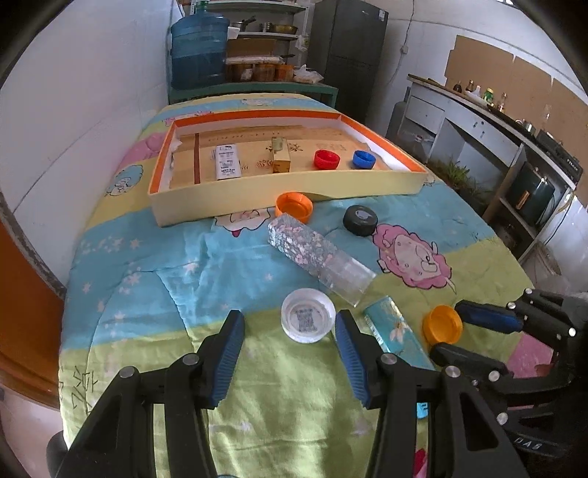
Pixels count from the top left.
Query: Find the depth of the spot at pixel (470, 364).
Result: ~90 millimeters
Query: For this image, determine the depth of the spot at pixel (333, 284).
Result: ~142 millimeters
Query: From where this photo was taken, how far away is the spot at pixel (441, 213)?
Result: ~232 millimeters
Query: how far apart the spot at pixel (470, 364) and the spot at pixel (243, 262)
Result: ~164 millimeters
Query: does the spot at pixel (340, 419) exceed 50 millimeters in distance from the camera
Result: yes
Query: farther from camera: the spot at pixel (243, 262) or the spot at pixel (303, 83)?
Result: the spot at pixel (303, 83)
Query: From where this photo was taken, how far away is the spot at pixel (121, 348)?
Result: ~98 millimeters
